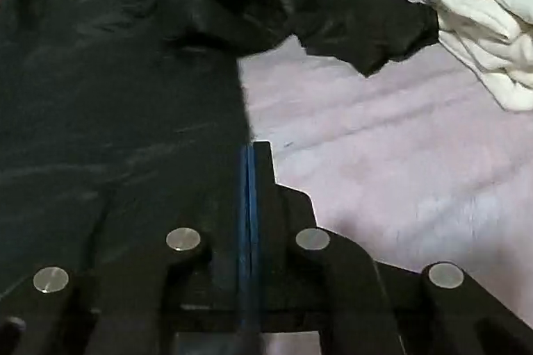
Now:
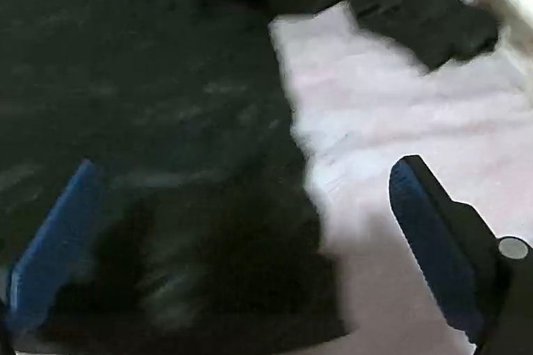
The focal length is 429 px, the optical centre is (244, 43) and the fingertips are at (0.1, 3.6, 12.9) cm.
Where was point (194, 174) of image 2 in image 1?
[174, 201]
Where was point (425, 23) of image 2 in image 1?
[366, 31]
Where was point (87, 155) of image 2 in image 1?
[99, 202]
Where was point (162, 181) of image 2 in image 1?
[151, 212]
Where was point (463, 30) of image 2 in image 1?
[400, 29]
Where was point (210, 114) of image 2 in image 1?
[184, 149]
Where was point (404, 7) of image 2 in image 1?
[348, 21]
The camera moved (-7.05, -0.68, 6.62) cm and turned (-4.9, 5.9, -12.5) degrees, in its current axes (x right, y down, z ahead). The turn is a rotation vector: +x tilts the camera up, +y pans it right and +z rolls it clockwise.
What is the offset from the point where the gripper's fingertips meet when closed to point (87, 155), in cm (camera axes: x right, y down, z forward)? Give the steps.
Same point in image 1: (99, 202)
Lens distortion: too large to triangulate
Depth: about 20.8 cm
Right of the camera: about -8.2 cm
Down from the camera: about 5.9 cm
From the fingertips = (right, down, depth) - fingertips = (-8.2, 5.9, 20.8) - (0.1, 3.6, 12.9) = (-8.3, 2.3, 7.9) cm
Would the fingertips close on that exact spot? no
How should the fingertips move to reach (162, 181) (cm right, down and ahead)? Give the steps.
Same point in image 1: (151, 212)
Lens distortion: too large to triangulate
Depth: about 19.7 cm
Right of the camera: about -3.9 cm
Down from the camera: about 6.7 cm
From the fingertips = (right, down, depth) - fingertips = (-3.9, 6.7, 19.7) - (0.1, 3.6, 12.9) = (-4.0, 3.1, 6.8) cm
Would the fingertips close on that exact spot? no
